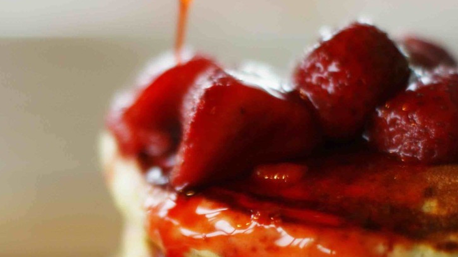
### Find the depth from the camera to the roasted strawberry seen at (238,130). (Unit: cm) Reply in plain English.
The range from the camera to the roasted strawberry seen at (238,130) is 21.4 centimeters.

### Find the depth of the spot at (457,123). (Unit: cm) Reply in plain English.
The range from the camera to the spot at (457,123) is 21.8 centimeters.

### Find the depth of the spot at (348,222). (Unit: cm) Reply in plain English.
The range from the camera to the spot at (348,222) is 20.6 centimeters.

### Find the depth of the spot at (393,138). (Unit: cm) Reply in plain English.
The range from the camera to the spot at (393,138) is 22.0 centimeters.

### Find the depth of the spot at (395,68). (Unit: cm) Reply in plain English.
The range from the camera to the spot at (395,68) is 22.5 centimeters.

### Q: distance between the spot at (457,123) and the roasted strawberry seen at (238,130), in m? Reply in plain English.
distance from the spot at (457,123) to the roasted strawberry seen at (238,130) is roughly 0.041 meters

